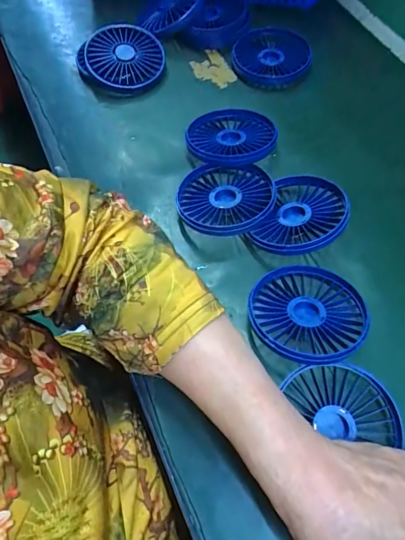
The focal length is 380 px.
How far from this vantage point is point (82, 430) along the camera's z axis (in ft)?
0.73

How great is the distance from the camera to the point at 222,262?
1.090 ft

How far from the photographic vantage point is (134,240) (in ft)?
0.84

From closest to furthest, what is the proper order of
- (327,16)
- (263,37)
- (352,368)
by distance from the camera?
(352,368) < (263,37) < (327,16)

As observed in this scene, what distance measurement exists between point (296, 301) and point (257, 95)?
0.25 m

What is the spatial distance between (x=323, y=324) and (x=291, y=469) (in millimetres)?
116

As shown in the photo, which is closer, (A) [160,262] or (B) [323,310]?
(A) [160,262]

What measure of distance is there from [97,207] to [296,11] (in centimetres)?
43.1

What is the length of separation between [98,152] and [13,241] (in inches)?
8.18

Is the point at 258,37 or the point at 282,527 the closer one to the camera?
the point at 282,527

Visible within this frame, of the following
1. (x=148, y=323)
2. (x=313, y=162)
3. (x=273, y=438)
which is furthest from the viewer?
(x=313, y=162)

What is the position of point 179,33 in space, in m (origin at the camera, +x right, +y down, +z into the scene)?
(-0.027, -0.284, 0.457)

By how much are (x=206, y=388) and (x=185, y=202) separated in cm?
18.5

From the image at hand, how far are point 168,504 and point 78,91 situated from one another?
0.42 meters

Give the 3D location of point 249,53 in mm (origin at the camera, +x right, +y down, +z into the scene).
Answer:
(56, -255, 449)

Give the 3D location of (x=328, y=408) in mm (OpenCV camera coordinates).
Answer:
(87, 95, 263)

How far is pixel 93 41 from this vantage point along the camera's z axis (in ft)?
1.42

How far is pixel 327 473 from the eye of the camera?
199 millimetres

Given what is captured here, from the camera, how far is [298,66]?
1.425 ft

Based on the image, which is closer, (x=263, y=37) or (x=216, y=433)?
(x=216, y=433)

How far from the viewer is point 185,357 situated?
226 millimetres

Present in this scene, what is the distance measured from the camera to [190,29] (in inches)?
17.99

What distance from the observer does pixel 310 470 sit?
19.7 centimetres
